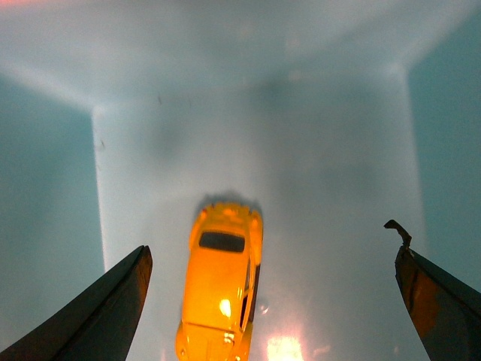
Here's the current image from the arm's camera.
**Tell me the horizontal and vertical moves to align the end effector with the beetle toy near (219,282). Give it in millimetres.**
left by 20 millimeters, then down by 62 millimeters

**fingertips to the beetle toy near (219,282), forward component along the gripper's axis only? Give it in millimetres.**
41 millimeters

